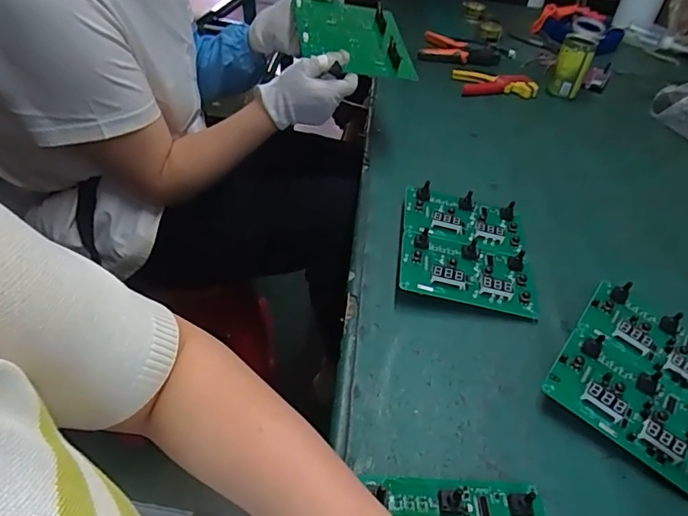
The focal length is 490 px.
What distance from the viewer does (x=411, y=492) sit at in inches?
15.12

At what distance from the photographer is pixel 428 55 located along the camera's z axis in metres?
1.10

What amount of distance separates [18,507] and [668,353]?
567mm

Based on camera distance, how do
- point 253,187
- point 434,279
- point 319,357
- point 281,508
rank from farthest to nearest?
point 319,357
point 253,187
point 434,279
point 281,508

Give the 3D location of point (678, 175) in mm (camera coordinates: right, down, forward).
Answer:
(561, -138, 796)

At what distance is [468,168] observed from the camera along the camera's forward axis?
76.7 centimetres

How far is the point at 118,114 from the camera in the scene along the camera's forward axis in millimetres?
624

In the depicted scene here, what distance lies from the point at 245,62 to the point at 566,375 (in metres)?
0.71

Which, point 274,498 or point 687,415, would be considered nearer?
point 274,498

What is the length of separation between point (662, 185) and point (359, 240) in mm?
514

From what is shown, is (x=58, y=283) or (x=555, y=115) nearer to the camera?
(x=58, y=283)

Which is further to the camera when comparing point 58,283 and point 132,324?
point 132,324

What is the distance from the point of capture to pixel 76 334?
0.852 ft

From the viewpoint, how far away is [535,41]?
4.051 feet

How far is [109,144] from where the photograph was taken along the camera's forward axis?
658 millimetres

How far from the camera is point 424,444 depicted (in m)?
0.44

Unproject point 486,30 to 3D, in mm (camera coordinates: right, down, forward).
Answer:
(346, -548, 1189)

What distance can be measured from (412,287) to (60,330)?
14.55 inches

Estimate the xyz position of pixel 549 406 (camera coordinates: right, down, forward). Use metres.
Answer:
(0.204, 0.147, 0.469)

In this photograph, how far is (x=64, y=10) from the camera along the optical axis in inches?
21.46

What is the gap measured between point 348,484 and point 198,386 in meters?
0.12

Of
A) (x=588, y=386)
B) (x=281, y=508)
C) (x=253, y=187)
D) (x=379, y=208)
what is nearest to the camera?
(x=281, y=508)

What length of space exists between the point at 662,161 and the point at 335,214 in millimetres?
578
